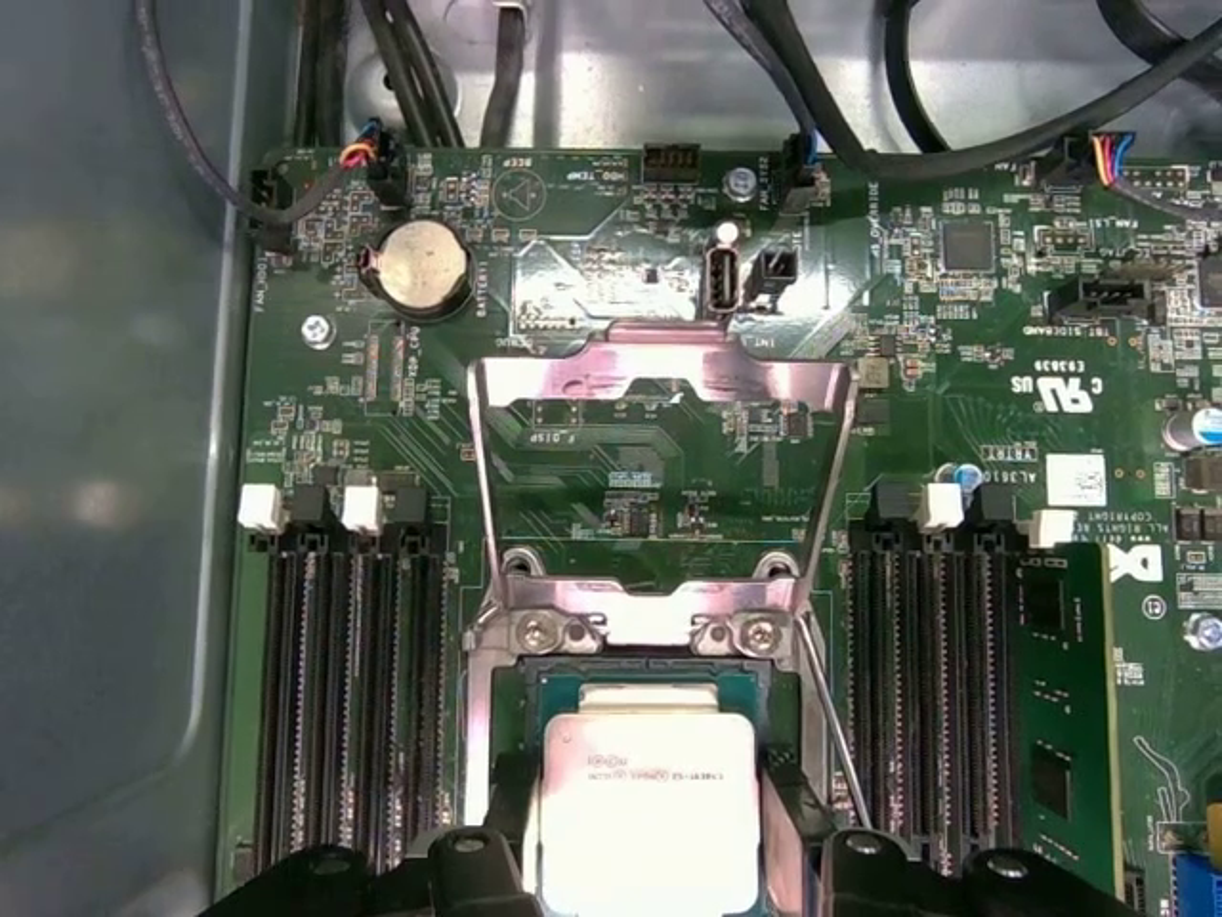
(1) Verify: width of the chip located at 969,249 > 30 millimetres? Answer in JSON.
Solution: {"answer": false}
